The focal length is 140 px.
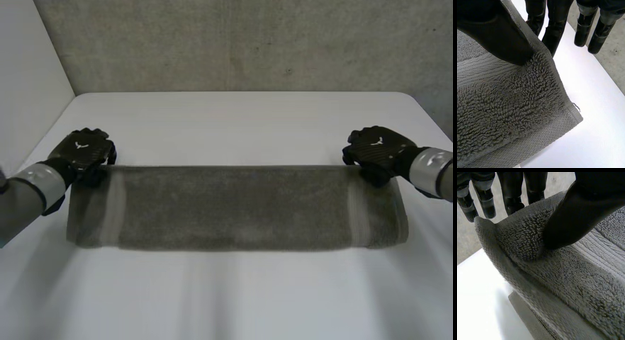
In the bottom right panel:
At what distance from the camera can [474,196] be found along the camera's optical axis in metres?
0.53

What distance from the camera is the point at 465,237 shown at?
54.1 centimetres

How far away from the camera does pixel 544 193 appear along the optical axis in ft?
2.27

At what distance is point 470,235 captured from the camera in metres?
0.55

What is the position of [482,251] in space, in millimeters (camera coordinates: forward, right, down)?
(554, -242, -20)

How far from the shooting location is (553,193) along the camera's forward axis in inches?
28.47

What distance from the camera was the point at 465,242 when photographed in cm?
54.6

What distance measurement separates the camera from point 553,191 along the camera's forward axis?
0.72m

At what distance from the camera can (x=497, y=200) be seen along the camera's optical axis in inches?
22.76

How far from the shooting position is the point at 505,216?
615 mm
